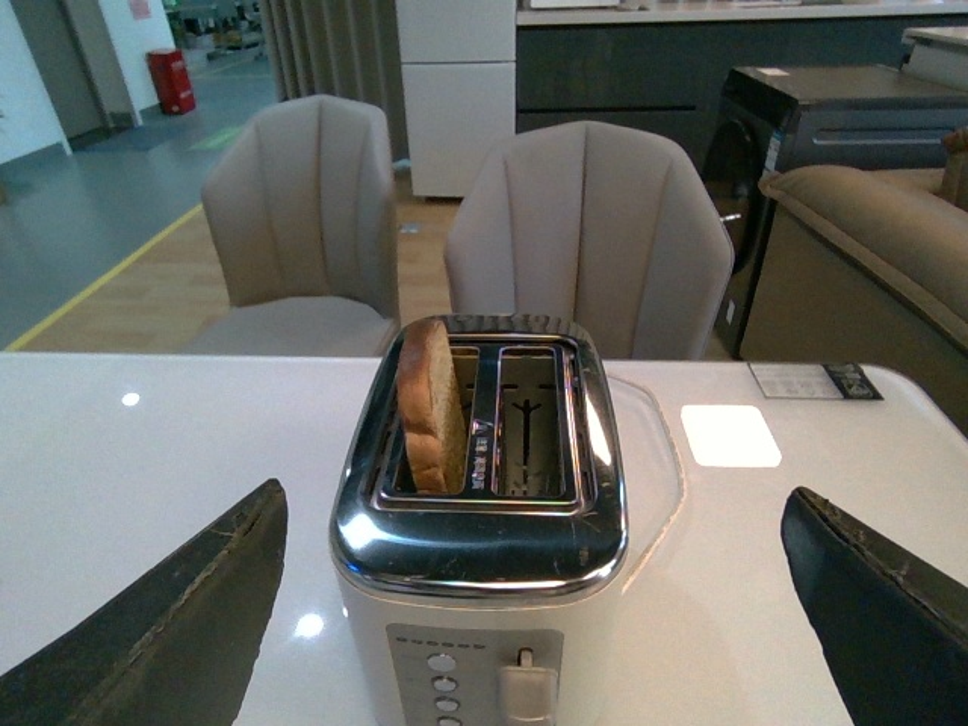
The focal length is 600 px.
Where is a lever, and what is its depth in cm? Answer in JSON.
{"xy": [519, 688], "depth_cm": 29.5}
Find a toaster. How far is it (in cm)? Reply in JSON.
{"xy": [480, 530], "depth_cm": 28.8}
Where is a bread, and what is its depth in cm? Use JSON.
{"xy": [428, 403], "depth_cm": 33.1}
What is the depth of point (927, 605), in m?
0.071
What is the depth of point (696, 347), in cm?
108.7
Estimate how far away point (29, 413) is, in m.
0.696
